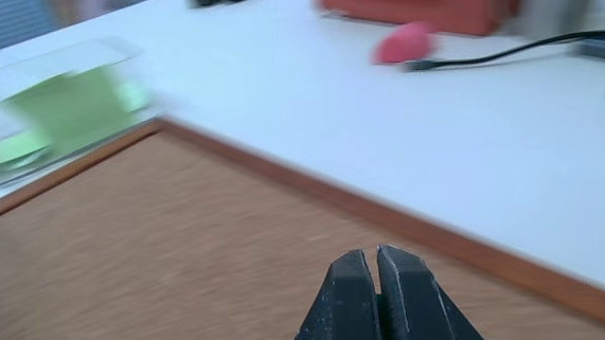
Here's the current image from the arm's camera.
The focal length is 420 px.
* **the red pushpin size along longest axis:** 54 mm
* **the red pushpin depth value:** 380 mm
